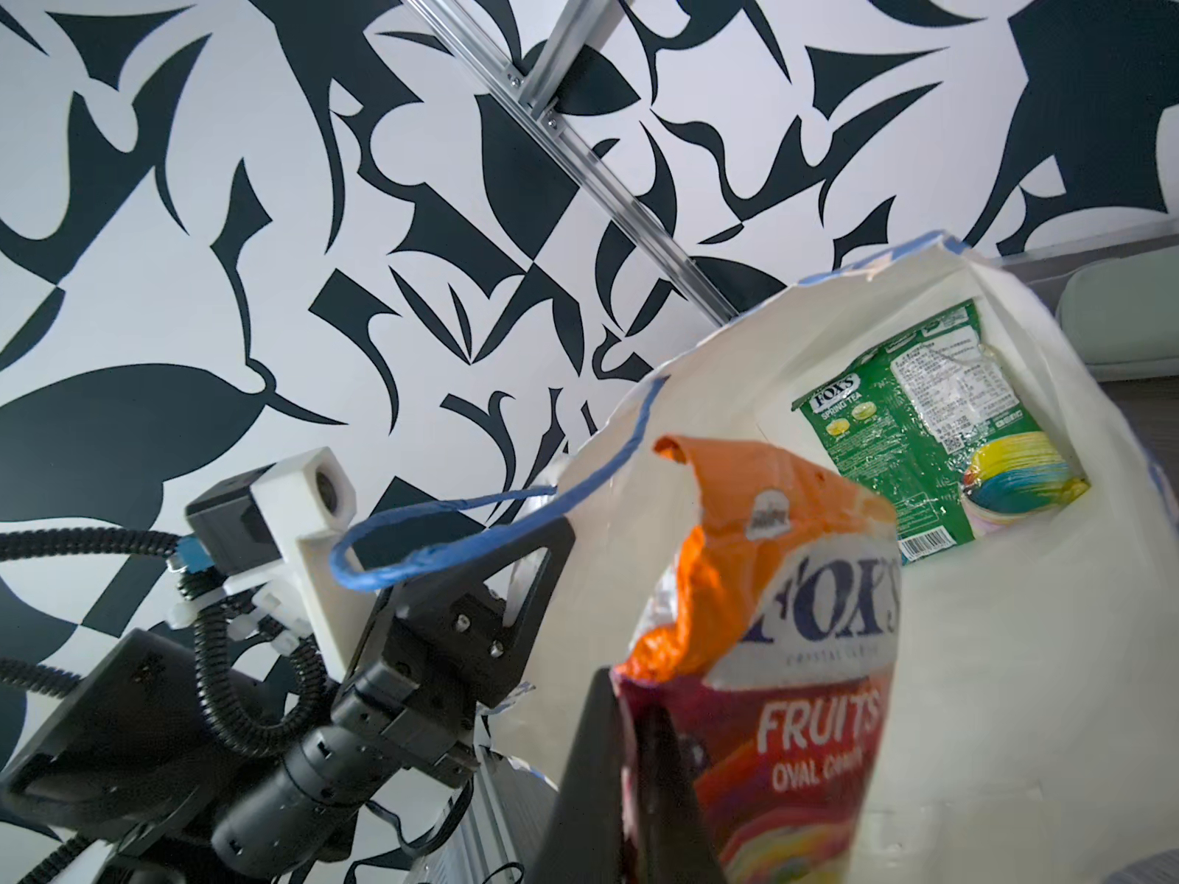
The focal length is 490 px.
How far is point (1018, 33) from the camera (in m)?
0.35
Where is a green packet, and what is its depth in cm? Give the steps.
Location: (922, 421)
Endpoints: (876, 345), (992, 531)
Size in the image = √((992 − 876)² + (531 − 345)²) = 219 px
Actual size ≈ 13.7 cm
Distance from the camera = focal length × actual size ÷ size in the image = 490 × 13.7 ÷ 219 = 30.7 cm
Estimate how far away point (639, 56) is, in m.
0.53
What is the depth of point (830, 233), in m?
0.59
